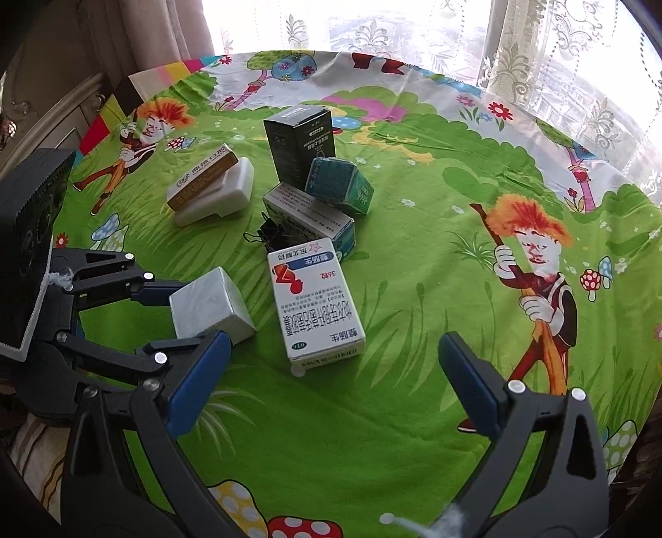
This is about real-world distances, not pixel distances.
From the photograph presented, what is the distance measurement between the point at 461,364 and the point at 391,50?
0.52 meters

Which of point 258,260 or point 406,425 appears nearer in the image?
point 406,425

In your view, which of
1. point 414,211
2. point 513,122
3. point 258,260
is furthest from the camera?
point 513,122

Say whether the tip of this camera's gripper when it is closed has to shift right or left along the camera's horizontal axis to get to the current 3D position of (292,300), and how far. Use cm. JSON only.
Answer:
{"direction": "left", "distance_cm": 2.4}

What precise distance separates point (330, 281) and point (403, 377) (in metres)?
0.08

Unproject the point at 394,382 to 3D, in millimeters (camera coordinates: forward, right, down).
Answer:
(145, 38, 80)

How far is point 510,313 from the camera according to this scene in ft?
0.54

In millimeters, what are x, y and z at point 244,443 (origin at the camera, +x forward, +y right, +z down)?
(123, -58, 119)

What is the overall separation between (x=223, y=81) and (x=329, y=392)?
1.898 feet

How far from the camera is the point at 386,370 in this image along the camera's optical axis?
0.491 ft

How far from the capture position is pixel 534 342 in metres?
0.15

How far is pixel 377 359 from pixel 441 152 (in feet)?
0.83

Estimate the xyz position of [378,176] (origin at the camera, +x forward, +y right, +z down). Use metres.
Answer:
(0.251, 0.045, -0.083)

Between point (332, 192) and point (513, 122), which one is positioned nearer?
point (332, 192)

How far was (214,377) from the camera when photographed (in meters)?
0.09

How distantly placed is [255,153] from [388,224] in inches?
7.26

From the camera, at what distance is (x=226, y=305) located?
0.455ft

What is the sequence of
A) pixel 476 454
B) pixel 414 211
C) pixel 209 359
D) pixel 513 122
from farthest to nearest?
pixel 513 122 → pixel 414 211 → pixel 476 454 → pixel 209 359

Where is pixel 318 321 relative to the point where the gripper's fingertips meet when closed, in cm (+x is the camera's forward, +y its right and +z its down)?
(-0.1, -1.0, -0.3)

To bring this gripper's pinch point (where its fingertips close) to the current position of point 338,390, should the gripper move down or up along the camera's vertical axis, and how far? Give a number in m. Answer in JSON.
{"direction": "down", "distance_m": 0.047}

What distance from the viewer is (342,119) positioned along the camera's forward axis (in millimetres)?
327

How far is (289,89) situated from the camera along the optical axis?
1.298 ft

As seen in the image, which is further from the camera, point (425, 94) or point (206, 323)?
point (425, 94)

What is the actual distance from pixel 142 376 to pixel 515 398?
154 mm

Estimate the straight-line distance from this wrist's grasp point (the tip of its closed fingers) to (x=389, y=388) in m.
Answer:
0.06

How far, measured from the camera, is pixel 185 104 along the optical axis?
0.37 meters

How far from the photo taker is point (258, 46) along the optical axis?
1.402 ft
